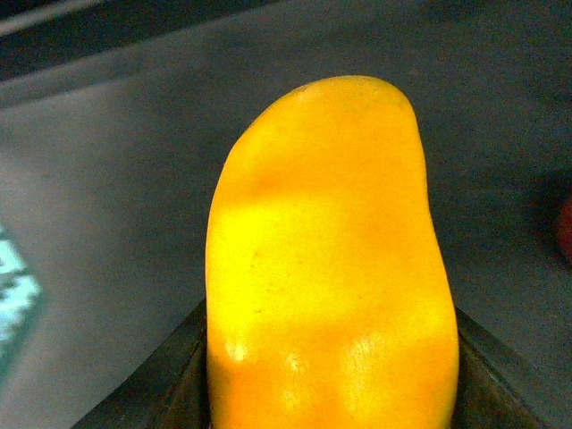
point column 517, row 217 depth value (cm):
29.0
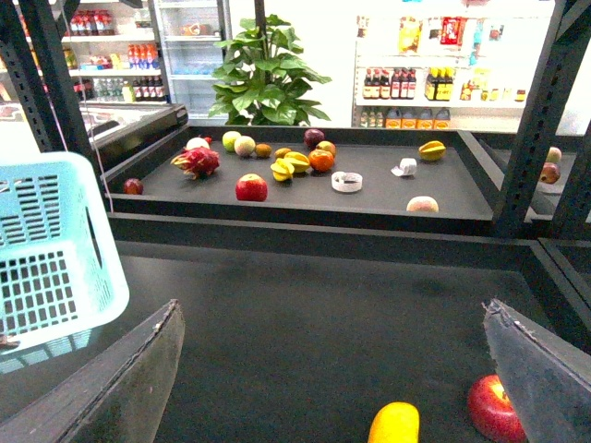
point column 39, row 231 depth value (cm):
57.5
